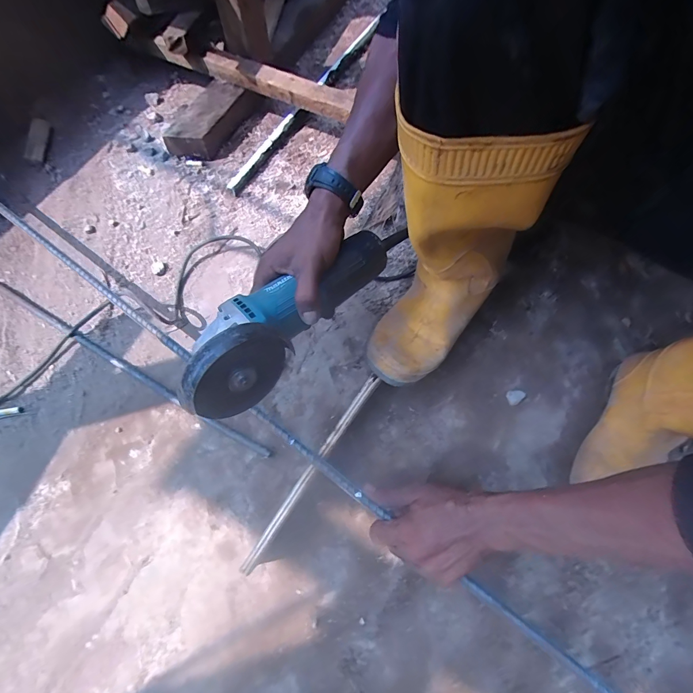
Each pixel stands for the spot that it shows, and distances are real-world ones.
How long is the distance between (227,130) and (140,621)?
758 millimetres

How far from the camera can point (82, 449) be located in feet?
1.56

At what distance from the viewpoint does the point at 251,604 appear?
0.42 meters

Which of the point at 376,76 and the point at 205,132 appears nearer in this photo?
the point at 376,76

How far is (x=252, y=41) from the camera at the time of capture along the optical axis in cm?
62.2

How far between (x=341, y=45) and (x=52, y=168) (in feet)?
2.04

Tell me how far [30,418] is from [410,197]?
572 mm

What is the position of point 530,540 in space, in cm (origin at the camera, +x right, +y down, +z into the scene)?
(16.8, 17.6, 31.8)

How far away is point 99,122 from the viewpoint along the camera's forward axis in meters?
0.67

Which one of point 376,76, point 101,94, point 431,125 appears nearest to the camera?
point 431,125

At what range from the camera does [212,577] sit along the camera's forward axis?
1.392 feet

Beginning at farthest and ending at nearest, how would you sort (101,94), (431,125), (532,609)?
(101,94) > (532,609) > (431,125)

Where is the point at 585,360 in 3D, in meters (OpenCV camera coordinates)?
(0.355, 0.020, 0.520)

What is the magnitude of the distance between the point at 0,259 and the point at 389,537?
72.9 centimetres

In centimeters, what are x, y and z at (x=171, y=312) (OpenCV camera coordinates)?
(-27.3, -5.3, 54.6)

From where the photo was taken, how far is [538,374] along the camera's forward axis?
0.51m

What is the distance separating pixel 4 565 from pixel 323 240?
1.811ft

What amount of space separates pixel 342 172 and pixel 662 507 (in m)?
0.38

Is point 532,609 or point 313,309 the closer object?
point 313,309

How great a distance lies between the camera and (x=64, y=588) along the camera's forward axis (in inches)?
16.60

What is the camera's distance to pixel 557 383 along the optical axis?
0.51 metres

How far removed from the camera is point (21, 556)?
17.07 inches
